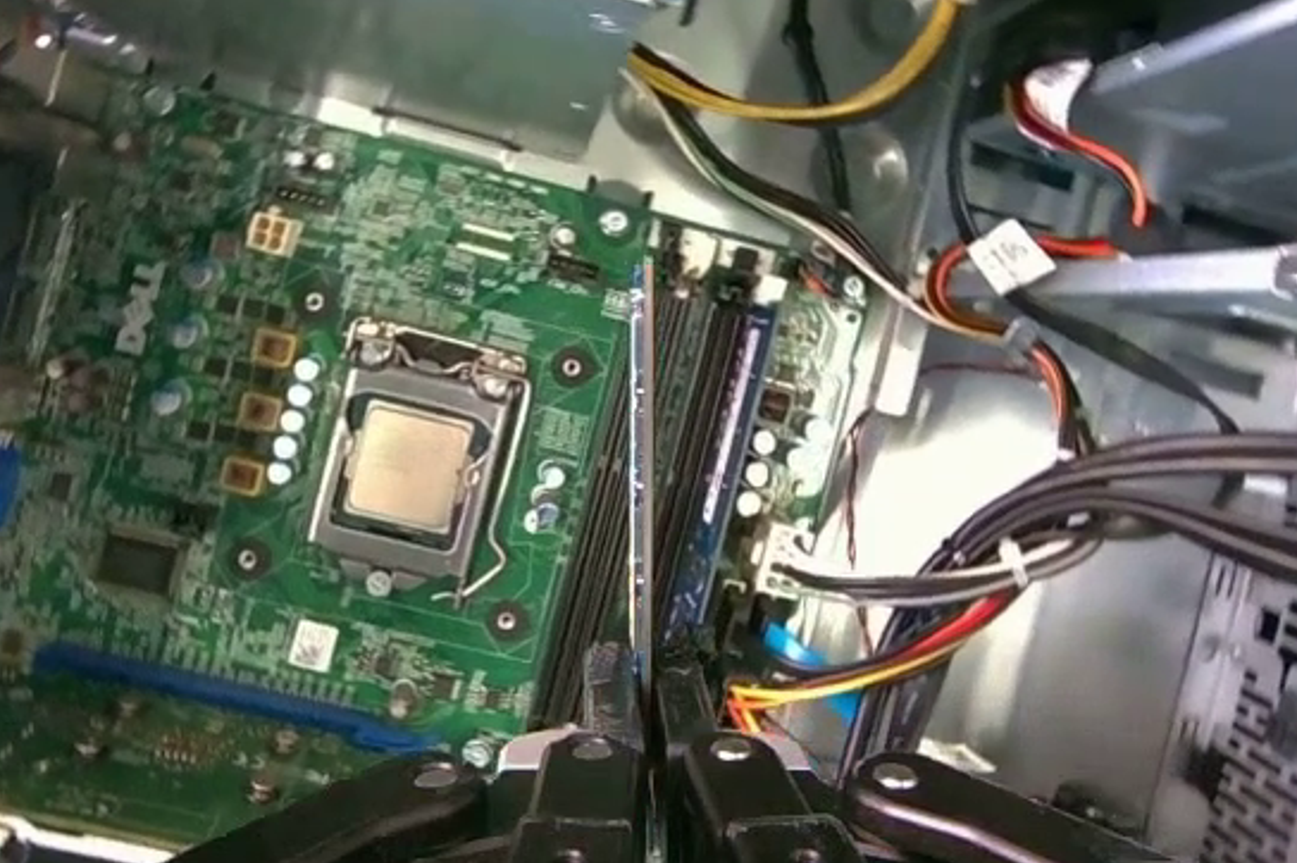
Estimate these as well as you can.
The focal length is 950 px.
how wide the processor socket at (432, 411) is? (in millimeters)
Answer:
49 millimeters
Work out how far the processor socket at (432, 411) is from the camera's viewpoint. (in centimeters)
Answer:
26 centimeters
